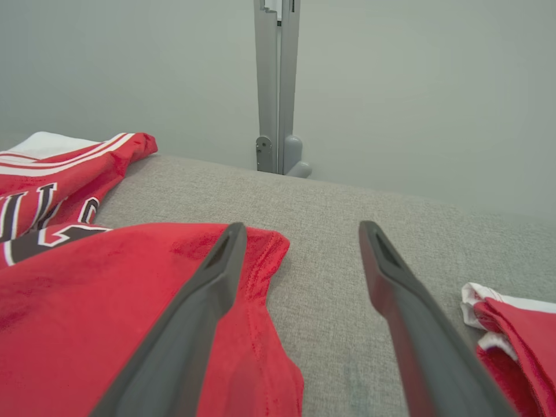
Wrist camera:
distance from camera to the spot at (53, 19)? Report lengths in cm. About 49.2 centimeters.
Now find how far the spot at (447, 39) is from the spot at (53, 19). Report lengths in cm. About 64.6 centimeters.
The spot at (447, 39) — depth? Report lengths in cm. About 37.2 centimeters.
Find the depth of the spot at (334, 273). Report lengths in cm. About 21.1 centimeters.
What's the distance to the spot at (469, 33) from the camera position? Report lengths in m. About 0.358 meters.
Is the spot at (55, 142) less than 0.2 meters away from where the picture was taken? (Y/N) N.
